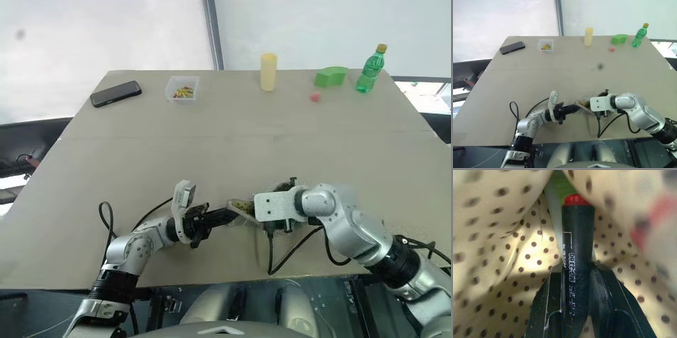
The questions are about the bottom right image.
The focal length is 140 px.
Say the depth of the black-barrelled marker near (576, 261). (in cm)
8.2 centimetres.
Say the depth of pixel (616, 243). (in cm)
11.8 centimetres.
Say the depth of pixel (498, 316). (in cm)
9.2 centimetres.
